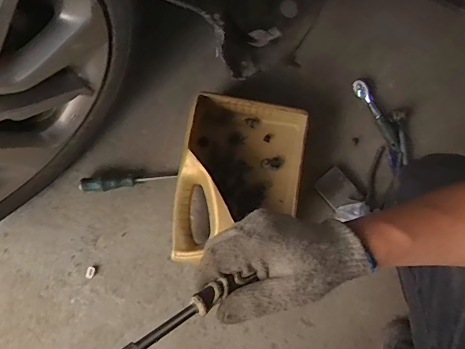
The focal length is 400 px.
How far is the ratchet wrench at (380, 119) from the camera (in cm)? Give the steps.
Edge pixels: (355, 81), (400, 150)
True span across the line of sight ~ 16.0 cm
Span in pixels = sqrt((400 - 355)**2 + (150 - 81)**2) = 82 px
Depth = focal length * true span / span in pixels = 400 * 16.0 / 82 = 78.0 cm
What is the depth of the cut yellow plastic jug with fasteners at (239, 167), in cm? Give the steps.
Edge pixels: (219, 94), (195, 263)
True span across the line of sight ~ 30.2 cm
Span in pixels = sqrt((219 - 195)**2 + (263 - 94)**2) = 171 px
Depth = focal length * true span / span in pixels = 400 * 30.2 / 171 = 70.6 cm
